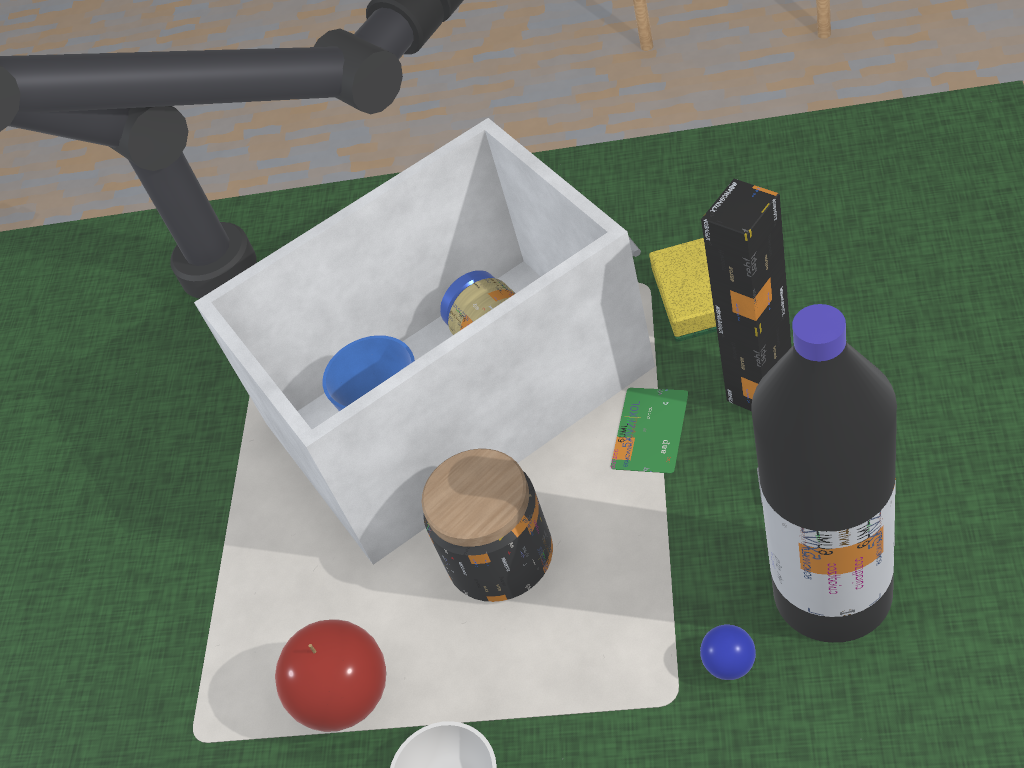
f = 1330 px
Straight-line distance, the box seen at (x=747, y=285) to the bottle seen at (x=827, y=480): 8.7 in.
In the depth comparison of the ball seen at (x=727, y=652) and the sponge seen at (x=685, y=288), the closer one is the ball.
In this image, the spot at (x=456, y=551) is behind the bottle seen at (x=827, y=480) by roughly 7.4 in.
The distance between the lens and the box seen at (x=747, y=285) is 39.0 in.
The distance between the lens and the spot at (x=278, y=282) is 44.1 in.
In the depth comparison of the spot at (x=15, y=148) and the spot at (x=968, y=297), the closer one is the spot at (x=968, y=297).
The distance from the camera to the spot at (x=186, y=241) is 51.3 in.
